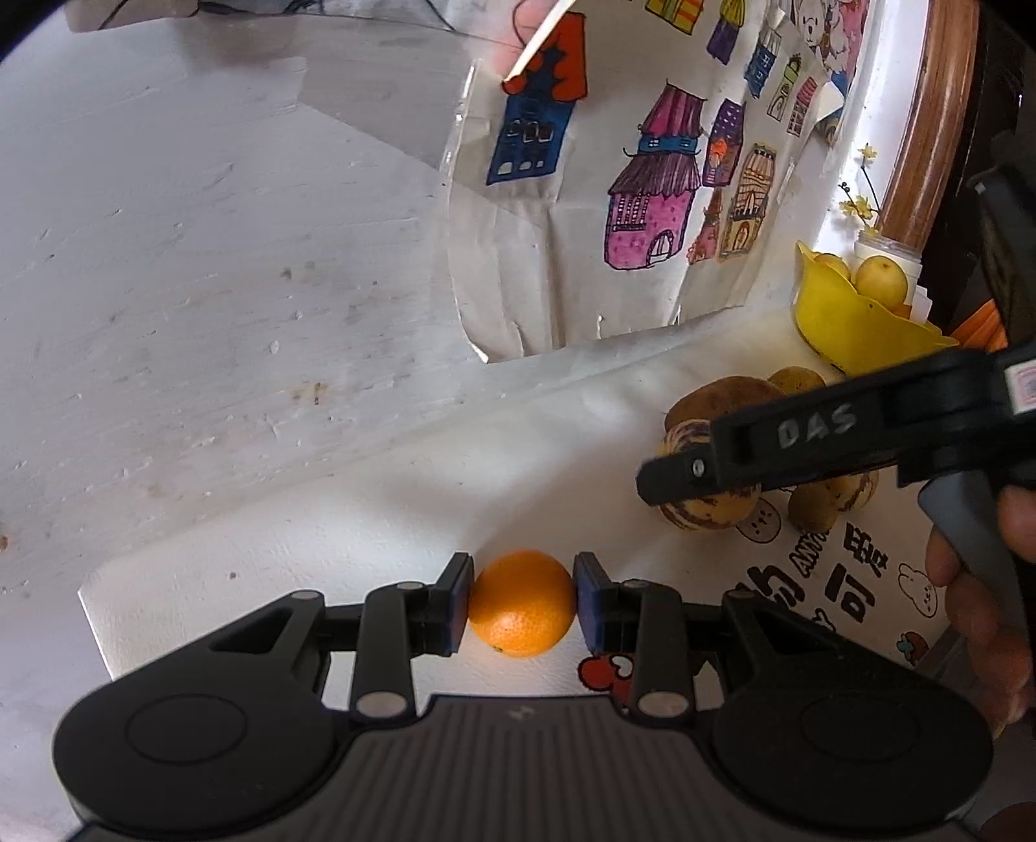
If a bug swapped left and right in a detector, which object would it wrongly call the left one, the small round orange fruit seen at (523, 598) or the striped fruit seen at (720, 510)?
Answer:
The striped fruit.
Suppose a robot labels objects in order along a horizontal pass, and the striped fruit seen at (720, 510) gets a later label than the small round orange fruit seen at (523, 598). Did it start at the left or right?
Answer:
Left.
